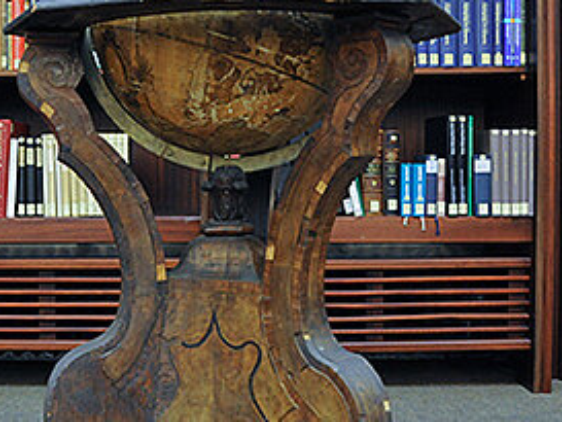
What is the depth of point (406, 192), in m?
2.787
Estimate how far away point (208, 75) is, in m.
1.338
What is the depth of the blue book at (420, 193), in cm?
278.5
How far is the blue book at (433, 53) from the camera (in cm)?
281.2
